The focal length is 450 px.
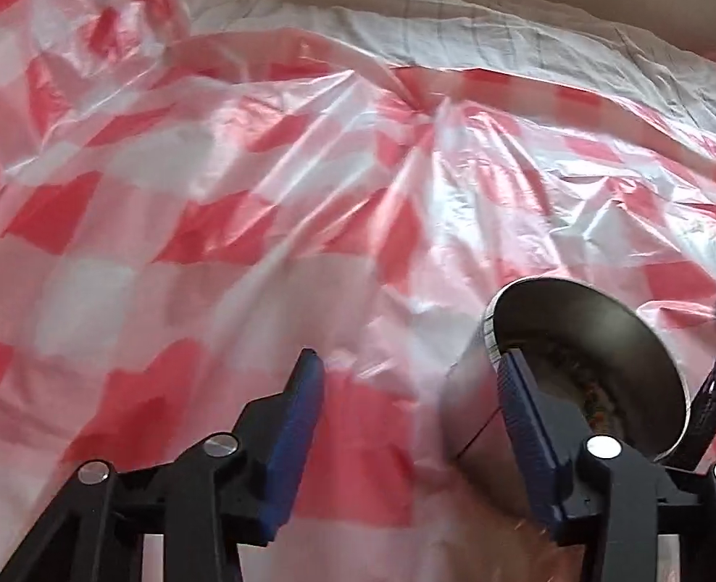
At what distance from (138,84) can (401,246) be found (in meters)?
0.311

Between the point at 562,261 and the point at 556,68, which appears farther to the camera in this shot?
the point at 556,68

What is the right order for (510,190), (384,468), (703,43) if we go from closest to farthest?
(384,468) < (510,190) < (703,43)

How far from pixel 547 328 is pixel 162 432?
0.171 meters

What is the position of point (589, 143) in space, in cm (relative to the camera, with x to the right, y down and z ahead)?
(24.0, -15.2, 40.4)

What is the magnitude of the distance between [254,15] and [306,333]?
548mm

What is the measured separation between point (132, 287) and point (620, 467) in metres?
0.195

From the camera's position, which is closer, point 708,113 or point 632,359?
point 632,359

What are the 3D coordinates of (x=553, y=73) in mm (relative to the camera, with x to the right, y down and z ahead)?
(282, -316, 553)

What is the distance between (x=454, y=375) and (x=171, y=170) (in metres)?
0.190

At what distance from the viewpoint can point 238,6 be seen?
0.529 metres

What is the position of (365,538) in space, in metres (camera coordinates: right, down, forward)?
(0.001, 0.085, 0.136)

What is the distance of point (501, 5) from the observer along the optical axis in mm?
693

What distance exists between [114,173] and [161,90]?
150mm

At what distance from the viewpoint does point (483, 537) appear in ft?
0.483

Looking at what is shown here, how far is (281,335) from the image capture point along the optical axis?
0.173 meters

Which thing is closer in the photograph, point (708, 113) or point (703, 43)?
point (708, 113)

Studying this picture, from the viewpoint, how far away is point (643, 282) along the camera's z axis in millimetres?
253

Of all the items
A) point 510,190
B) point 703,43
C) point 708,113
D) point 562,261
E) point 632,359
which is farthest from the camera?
point 703,43

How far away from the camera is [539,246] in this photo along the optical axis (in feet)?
0.903

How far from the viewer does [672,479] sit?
6.7 centimetres

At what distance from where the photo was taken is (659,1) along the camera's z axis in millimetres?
758

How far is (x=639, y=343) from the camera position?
7.10 inches
